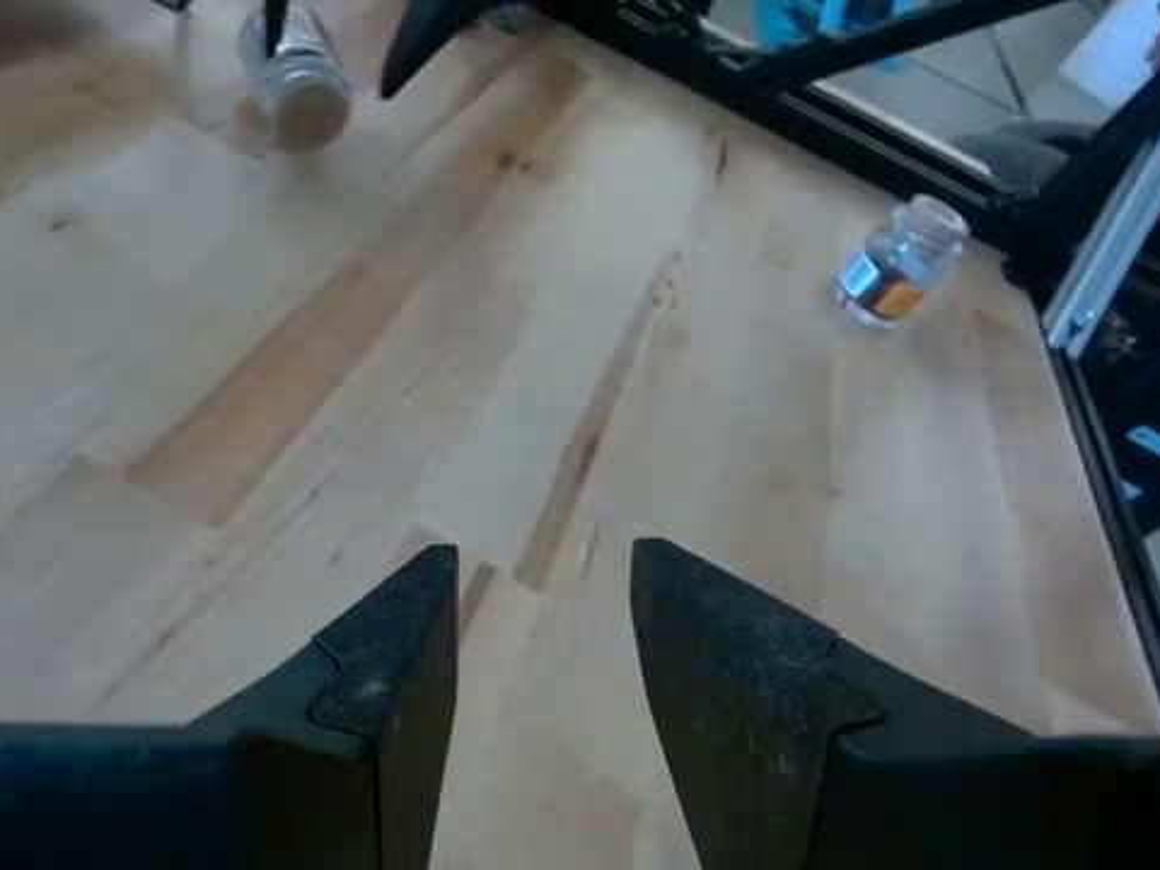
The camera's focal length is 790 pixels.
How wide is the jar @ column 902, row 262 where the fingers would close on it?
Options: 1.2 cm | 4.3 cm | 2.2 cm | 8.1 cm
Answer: 4.3 cm
